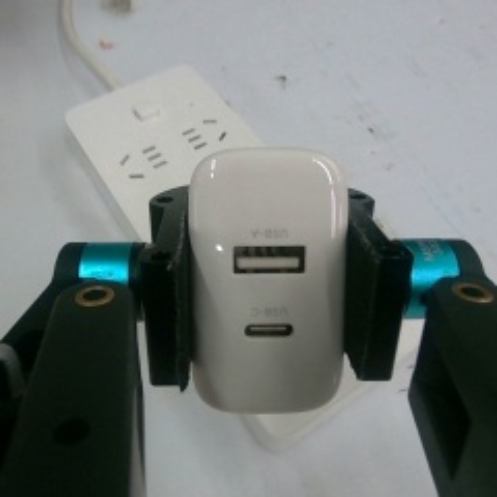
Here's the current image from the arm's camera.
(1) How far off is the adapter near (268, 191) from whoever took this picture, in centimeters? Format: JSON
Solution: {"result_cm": 9.5}
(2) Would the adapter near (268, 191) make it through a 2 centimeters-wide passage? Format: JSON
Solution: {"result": false}
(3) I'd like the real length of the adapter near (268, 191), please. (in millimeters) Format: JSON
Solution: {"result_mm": 58}
